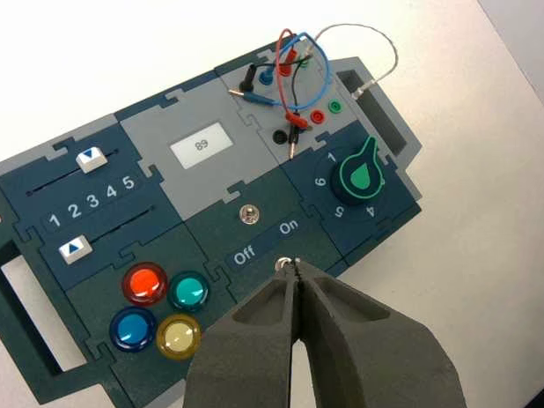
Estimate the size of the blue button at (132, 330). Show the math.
Actual size ≈ 3.1 cm
Edge pixels: (132, 307), (132, 351)
Size in the image = 351 - 307 = 44 px
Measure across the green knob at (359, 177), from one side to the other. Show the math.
Actual size ≈ 5.0 cm
Edge pixels: (338, 197), (378, 161)
Size in the image = √((378 - 338)² + (197 - 161)²) = 54 px
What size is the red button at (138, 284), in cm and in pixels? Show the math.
Actual size ≈ 3.2 cm
Edge pixels: (122, 284), (166, 284)
Size in the image = 166 - 122 = 44 px
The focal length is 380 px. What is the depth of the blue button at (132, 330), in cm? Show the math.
Distance from the camera = focal length × actual size / size in the image = 380 × 3.1 / 44 = 26.8 cm
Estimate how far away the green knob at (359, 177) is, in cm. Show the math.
Distance from the camera = focal length × actual size / size in the image = 380 × 5.0 / 54 = 35.2 cm
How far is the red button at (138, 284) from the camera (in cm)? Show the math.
Distance from the camera = focal length × actual size / size in the image = 380 × 3.2 / 44 = 27.6 cm
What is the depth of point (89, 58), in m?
0.39
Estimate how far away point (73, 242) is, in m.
0.27
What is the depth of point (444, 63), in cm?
55.3
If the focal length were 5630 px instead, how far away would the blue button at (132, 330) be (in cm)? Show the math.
Distance from the camera = focal length × actual size / size in the image = 5630 × 3.1 / 44 = 396.7 cm
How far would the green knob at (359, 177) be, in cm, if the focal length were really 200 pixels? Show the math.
Distance from the camera = focal length × actual size / size in the image = 200 × 5.0 / 54 = 18.5 cm
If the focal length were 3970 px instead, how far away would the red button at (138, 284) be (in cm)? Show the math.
Distance from the camera = focal length × actual size / size in the image = 3970 × 3.2 / 44 = 288.7 cm
